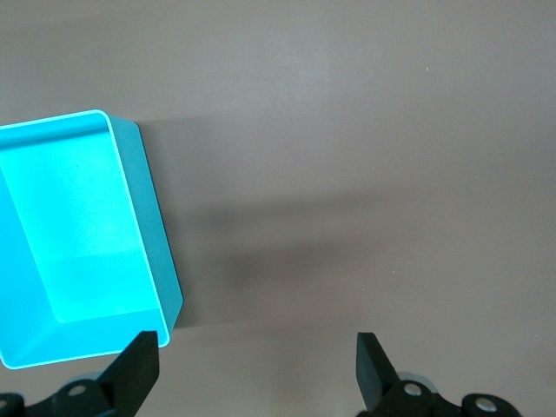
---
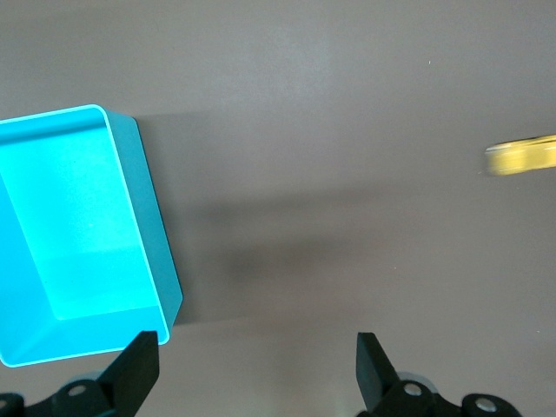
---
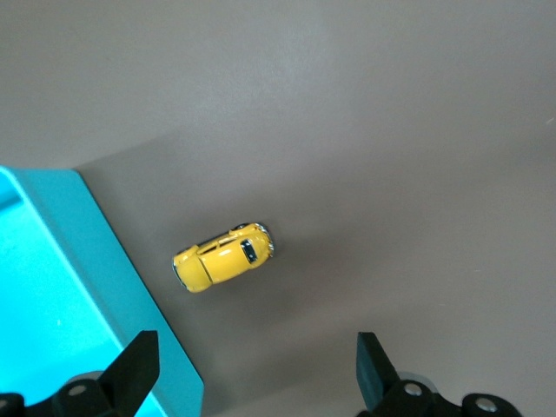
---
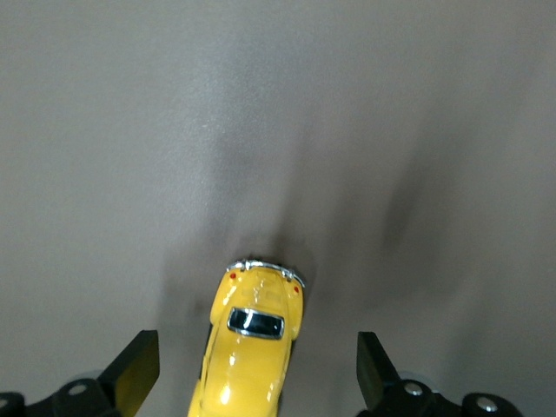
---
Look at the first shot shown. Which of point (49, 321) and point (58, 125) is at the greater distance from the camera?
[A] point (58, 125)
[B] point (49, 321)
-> B
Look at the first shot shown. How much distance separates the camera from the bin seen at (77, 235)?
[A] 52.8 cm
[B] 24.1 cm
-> A
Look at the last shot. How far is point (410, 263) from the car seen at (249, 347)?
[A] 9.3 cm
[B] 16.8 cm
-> A
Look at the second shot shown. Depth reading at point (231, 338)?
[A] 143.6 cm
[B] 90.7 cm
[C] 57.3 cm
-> C
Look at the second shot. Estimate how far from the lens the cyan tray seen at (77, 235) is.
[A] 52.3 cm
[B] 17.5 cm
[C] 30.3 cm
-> A
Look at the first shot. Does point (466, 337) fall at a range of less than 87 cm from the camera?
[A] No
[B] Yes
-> B
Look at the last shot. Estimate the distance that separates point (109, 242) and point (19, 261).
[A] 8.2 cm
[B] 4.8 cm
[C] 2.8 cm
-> B
